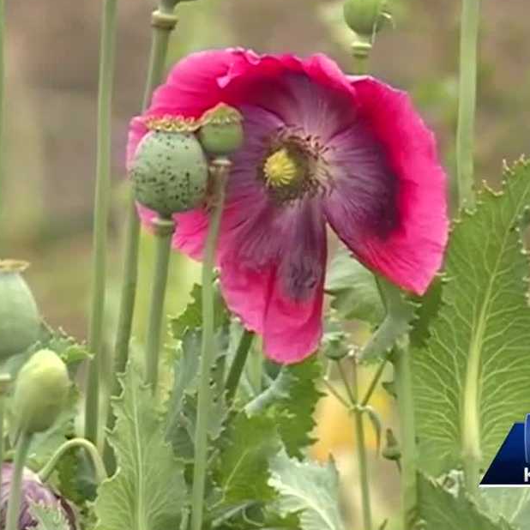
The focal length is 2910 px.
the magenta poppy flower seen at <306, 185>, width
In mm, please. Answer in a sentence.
The magenta poppy flower seen at <306, 185> is roughly 107 mm across.
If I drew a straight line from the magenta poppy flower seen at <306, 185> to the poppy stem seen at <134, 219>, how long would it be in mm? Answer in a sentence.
The actual distance between the magenta poppy flower seen at <306, 185> and the poppy stem seen at <134, 219> is close to 70 mm.
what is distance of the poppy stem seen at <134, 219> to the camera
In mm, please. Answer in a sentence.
Looking through the camera, the poppy stem seen at <134, 219> is about 1054 mm away.
